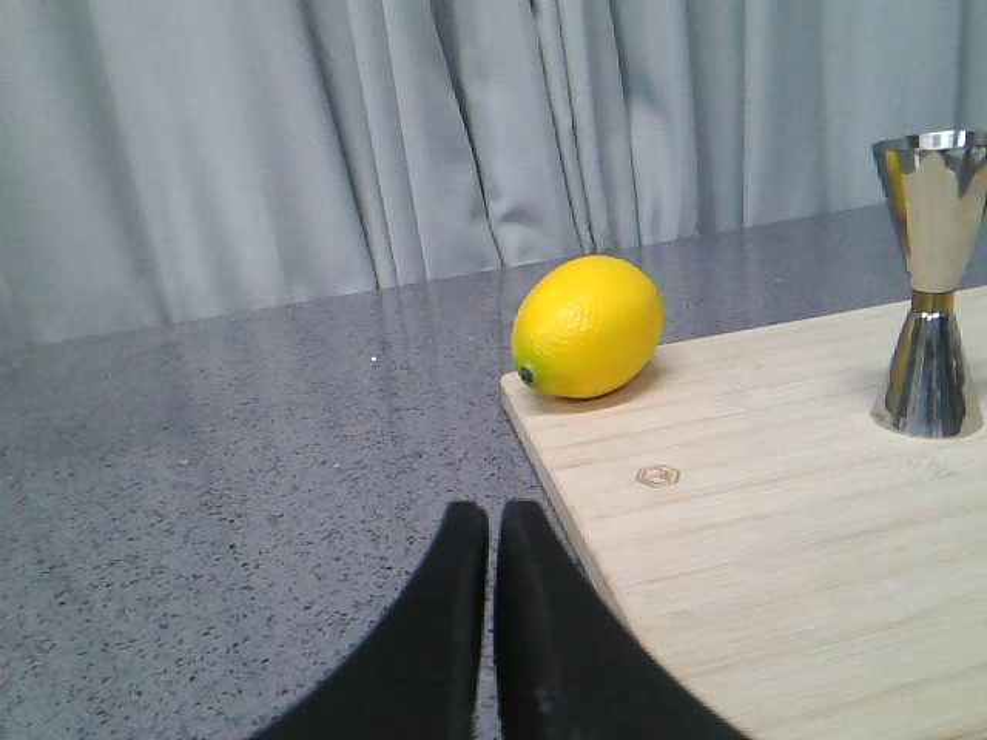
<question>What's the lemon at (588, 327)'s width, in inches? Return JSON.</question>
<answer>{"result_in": 3.0}</answer>
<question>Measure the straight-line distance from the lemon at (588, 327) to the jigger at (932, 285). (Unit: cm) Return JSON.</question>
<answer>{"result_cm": 13.7}</answer>
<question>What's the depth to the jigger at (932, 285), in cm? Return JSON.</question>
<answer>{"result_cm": 29.6}</answer>
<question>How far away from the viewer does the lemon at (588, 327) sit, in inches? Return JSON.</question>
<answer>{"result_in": 13.7}</answer>
